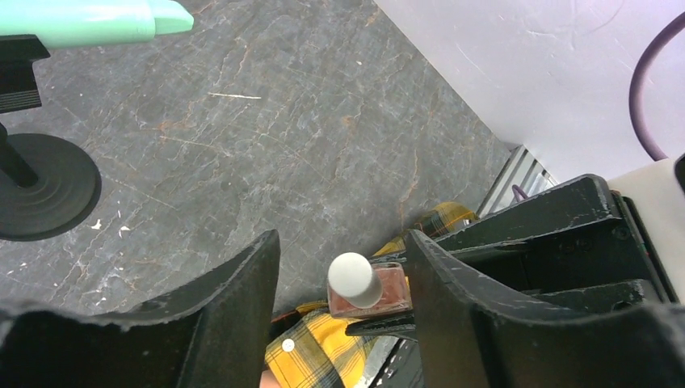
(1) whether the surface at <286, 108> is farther from the viewer than the surface at <665, 329>
Reply YES or NO.
Solution: YES
(2) How far does the surface at <475, 84> lie from the point of view of this shot?
Solution: Approx. 705 mm
(3) Can you tell how far the surface at <341, 168> is from the camera?
Solution: Approx. 515 mm
(4) quick q: the surface at <520, 148> farther from cam than the surface at <154, 51>? Reply YES or NO.
Solution: YES
(5) Is the surface at <611, 242> less than 60 mm from the camera? Reply YES or NO.
Solution: NO
(6) I need the actual distance from the surface at <520, 148> to the surface at <341, 168>, not the on-screen one.
Solution: Approx. 429 mm
